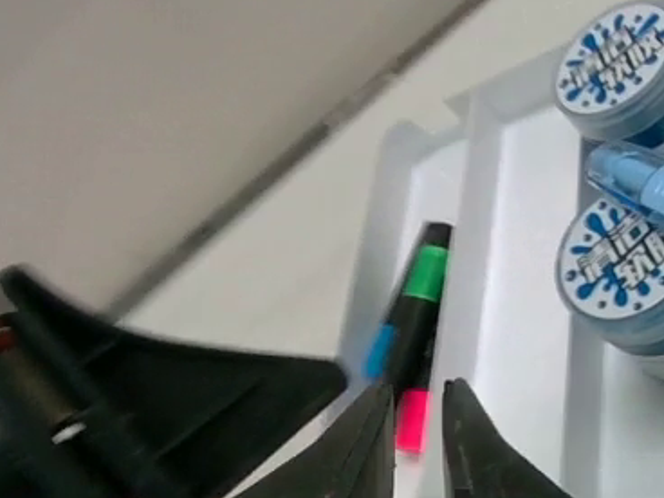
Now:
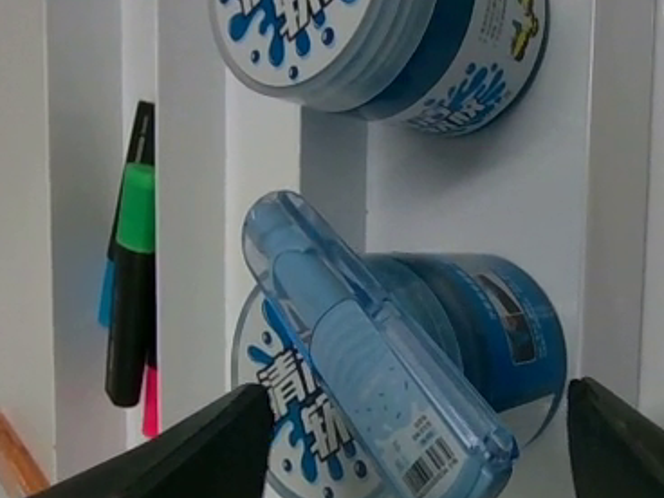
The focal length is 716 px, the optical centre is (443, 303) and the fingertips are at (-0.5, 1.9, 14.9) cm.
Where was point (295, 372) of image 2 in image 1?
[609, 248]
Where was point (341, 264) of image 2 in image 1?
[658, 156]
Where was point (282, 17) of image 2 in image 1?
[605, 81]
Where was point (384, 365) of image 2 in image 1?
out of view
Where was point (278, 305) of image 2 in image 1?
[613, 189]
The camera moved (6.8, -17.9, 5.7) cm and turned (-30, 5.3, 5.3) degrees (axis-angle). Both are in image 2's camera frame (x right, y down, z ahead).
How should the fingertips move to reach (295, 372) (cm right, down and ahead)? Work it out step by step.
In image 1: (609, 248)
Lens distortion: small
With the camera's turn undone = (609, 248) rotated by (30, -5.3, -5.3) degrees = (540, -198)
Parallax in y = -198 - 372 = -570 px
Pixels from centre = -198 - 303 = -501 px
Depth = (focal length * move down - pixels from centre * move ahead) / parallax = (716 * (-17.9) - (-501) * 5.7) / (-570) = (-12816.4 - (-2855.7)) / (-570) = -9960.7 / (-570) = 17.5 cm
Right of the camera = (x - centre x) * depth / focal length = (295 - 443) * 17.5 / 716 = -3.6 cm
Down from the camera = (y - centre y) * depth / focal length = (372 - 303) * 17.5 / 716 = 1.7 cm
Offset = (right, down, depth) - fingertips = (-3.6, 1.7, 17.5) - (-0.5, 1.9, 14.9) = (-3.1, -0.2, 2.6) cm
Would the fingertips close on that exact spot? no
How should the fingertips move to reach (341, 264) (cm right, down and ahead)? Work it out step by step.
In image 1: (658, 156)
Lens distortion: small
With the camera's turn undone = (658, 156) rotated by (30, -5.3, -5.3) degrees = (602, -346)
Parallax in y = -346 - 264 = -610 px
Pixels from centre = -346 - 303 = -649 px
Depth = (focal length * move down - pixels from centre * move ahead) / parallax = (716 * (-17.9) - (-649) * 5.7) / (-610) = (-12816.4 - (-3699.3)) / (-610) = -9117.1 / (-610) = 14.9 cm
Right of the camera = (x - centre x) * depth / focal length = (341 - 443) * 14.9 / 716 = -2.1 cm
Down from the camera = (y - centre y) * depth / focal length = (264 - 303) * 14.9 / 716 = -0.8 cm
Offset = (right, down, depth) - fingertips = (-2.1, -0.8, 14.9) - (-0.5, 1.9, 14.9) = (-1.6, -2.7, 0.0) cm
Would the fingertips close on that exact spot? no
